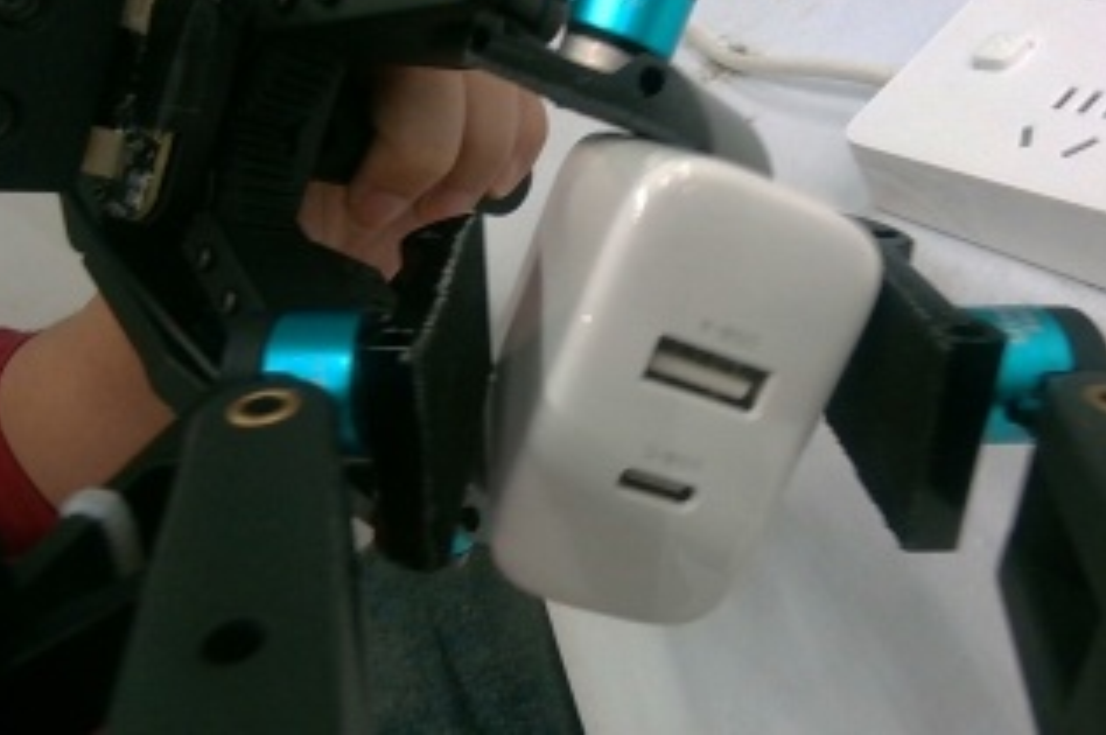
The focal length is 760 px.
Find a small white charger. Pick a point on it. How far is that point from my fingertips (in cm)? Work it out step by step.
Where the fingertips would meet: at (647, 358), depth ≈ 11.2 cm
Small white charger: at (705, 278), depth ≈ 9.3 cm
Forward = object depth − fingertip depth = 9.3 − 11.2 = -1.9 cm
Right of the fingertips ≈ 0.6 cm
Down from the fingertips ≈ -1.1 cm
Total distance = √(forward² + right² + down²) = √((-1.9)² + 0.6² + (-1.1)²) = 2.3 cm
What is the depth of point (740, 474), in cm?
10.0
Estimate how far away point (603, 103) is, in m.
0.096
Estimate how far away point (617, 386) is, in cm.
9.6
